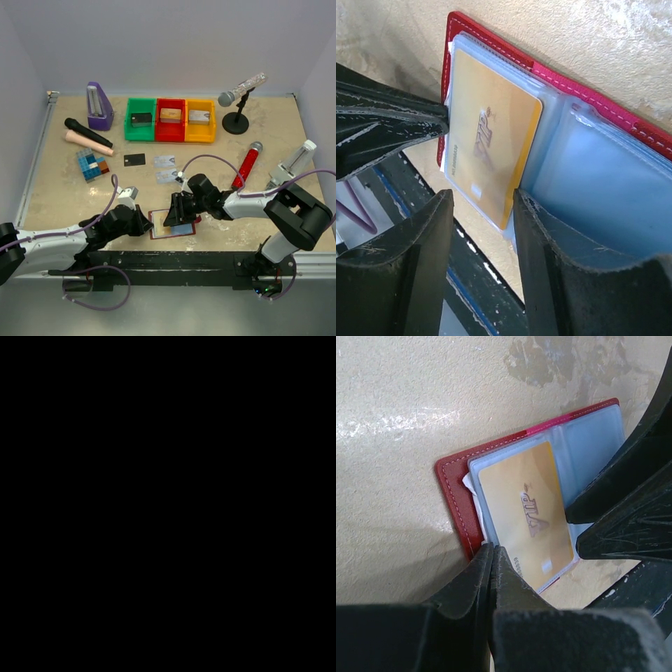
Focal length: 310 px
Q1. Is the gap between the fingertips and the gold card at pixel x=490, y=134 smaller than 2.6 inches? (yes/no)
A1. Yes

